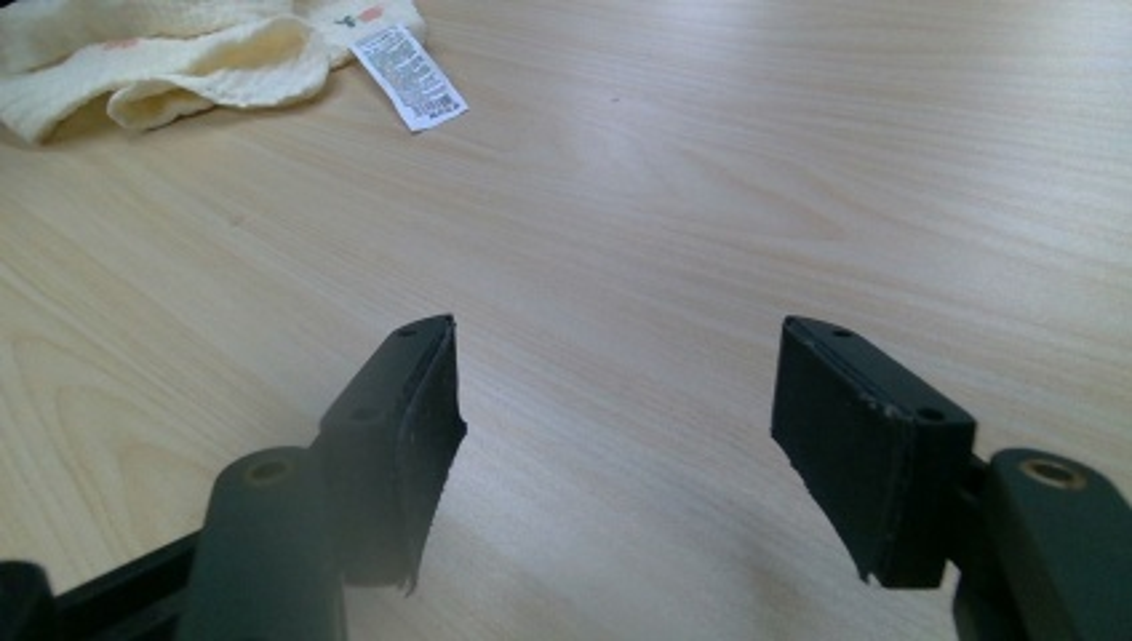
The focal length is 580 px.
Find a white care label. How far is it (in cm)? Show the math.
Position in the image: (417, 86)
Edges: (387, 93), (430, 62)
Size in the image = √((430 - 387)² + (93 - 62)²) = 53 px
Real size ≈ 2.5 cm
Distance = focal length × real size / size in the image = 580 × 2.5 / 53 = 27.4 cm
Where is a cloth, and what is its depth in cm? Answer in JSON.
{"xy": [182, 57], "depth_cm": 29.1}
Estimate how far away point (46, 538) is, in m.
0.152
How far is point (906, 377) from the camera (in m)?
0.076
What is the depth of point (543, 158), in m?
0.224
